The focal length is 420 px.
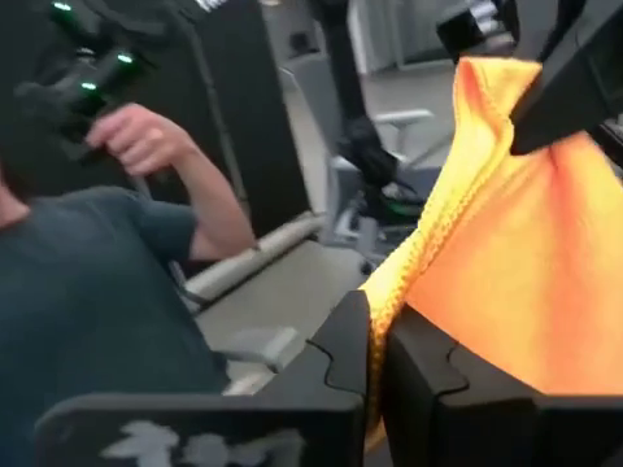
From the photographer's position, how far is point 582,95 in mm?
145

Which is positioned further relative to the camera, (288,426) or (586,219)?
(586,219)

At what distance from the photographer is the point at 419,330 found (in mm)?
79

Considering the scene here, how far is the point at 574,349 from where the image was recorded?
0.138m

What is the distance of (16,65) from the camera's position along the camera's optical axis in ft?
4.166

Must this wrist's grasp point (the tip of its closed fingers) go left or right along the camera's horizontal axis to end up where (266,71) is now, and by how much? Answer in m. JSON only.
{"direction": "left", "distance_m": 0.263}

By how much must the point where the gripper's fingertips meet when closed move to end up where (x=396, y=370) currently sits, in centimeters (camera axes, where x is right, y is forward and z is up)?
(0.2, -3.0, -0.7)

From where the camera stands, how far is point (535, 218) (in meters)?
0.142

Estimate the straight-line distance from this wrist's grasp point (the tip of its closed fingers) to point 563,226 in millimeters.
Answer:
84

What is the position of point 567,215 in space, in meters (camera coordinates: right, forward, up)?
(0.090, 0.143, 0.006)

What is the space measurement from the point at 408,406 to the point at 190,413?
0.157 ft

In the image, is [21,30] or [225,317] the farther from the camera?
[225,317]

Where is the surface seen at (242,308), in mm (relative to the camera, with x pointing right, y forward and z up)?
(-332, 2038, -360)

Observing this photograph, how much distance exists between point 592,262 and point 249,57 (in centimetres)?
239.6

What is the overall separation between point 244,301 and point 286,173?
35.71 inches

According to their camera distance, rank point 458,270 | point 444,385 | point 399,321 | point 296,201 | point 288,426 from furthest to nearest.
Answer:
point 296,201 → point 458,270 → point 399,321 → point 444,385 → point 288,426

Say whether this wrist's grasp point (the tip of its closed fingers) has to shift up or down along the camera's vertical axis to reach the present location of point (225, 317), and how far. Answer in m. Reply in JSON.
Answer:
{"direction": "down", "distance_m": 0.378}

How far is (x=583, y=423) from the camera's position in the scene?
34 millimetres

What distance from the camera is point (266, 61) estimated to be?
235.0 centimetres

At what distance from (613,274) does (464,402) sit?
12.3cm

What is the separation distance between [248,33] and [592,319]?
242.1 centimetres

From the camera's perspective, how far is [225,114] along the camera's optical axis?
2.311 m

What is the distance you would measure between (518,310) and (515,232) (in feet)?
0.085

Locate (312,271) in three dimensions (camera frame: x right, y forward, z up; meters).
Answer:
(0.006, 2.171, -0.197)

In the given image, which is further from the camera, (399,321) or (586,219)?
(586,219)

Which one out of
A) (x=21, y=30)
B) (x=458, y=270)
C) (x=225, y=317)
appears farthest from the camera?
(x=225, y=317)

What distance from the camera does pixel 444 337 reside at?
0.249 ft
